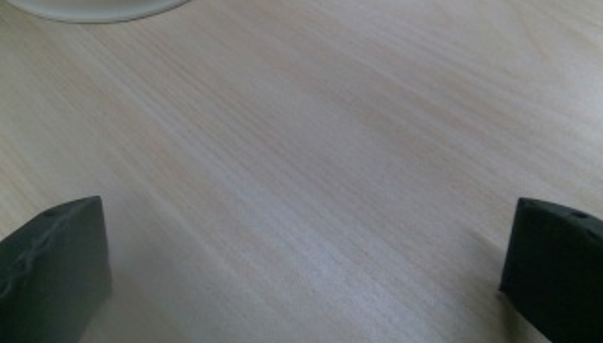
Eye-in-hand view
Operator: Which one is less deep in the scene, the surface at (77, 312) or the surface at (289, 157)?
Robot: The surface at (77, 312) is closest.
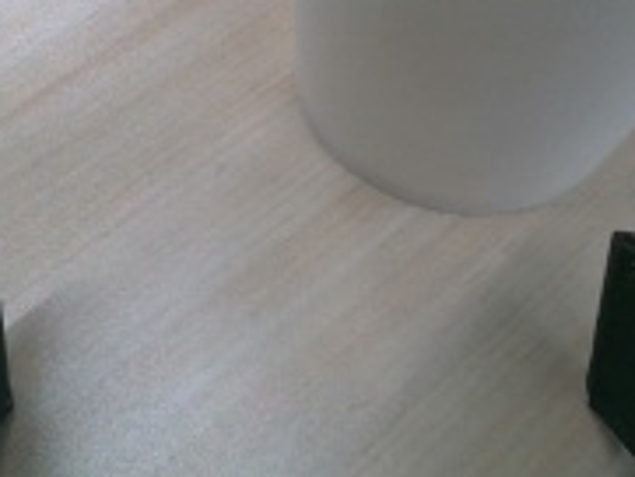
Operator: Which one is less deep in the scene, the surface at (5, 163) or the surface at (391, 8)?
Robot: The surface at (391, 8) is closest.
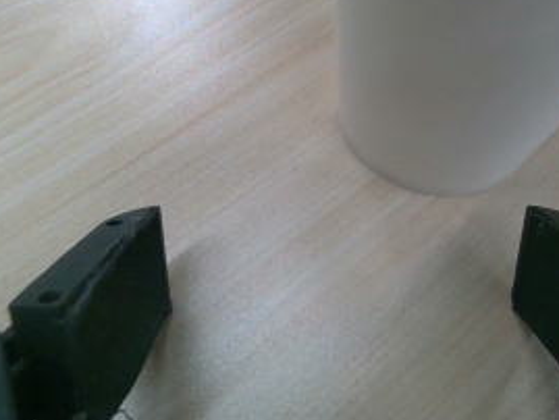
Operator: Which one is less deep in the scene, the surface at (449, 364) or the surface at (138, 136)?
Robot: The surface at (449, 364) is closest.
